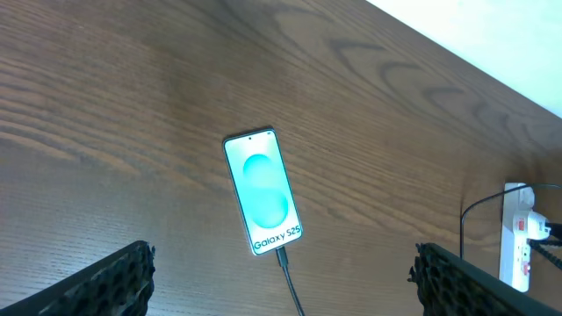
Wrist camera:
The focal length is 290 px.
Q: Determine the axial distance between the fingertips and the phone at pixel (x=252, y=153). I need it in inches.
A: 9.8
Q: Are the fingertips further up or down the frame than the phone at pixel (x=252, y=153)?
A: down
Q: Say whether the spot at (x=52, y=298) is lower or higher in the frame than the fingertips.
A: lower
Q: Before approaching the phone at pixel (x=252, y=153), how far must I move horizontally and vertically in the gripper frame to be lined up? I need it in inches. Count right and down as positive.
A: -1.5, 3.0
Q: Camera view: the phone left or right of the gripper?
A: left
